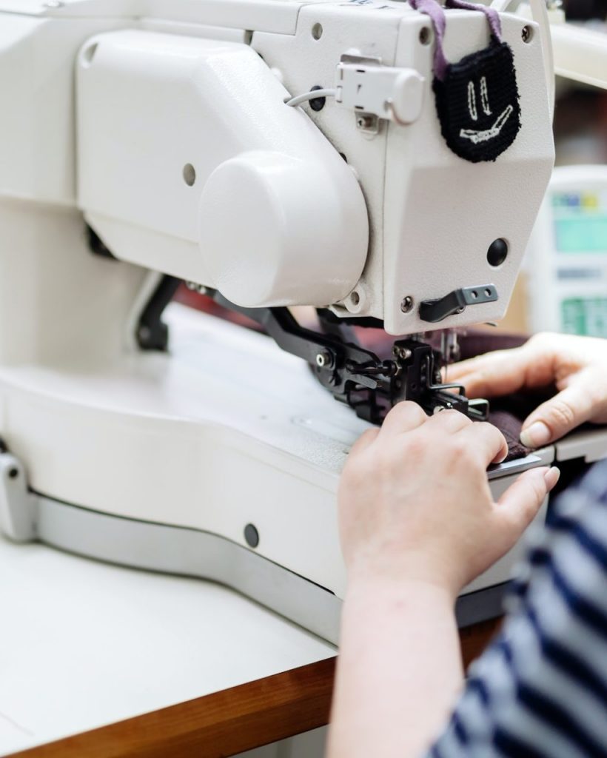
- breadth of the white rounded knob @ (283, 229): 106 mm.
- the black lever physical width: 14 mm.
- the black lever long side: 51 mm.
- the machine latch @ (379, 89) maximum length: 53 mm.
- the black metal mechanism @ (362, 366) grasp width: 57 mm.
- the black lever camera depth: 1031 mm.
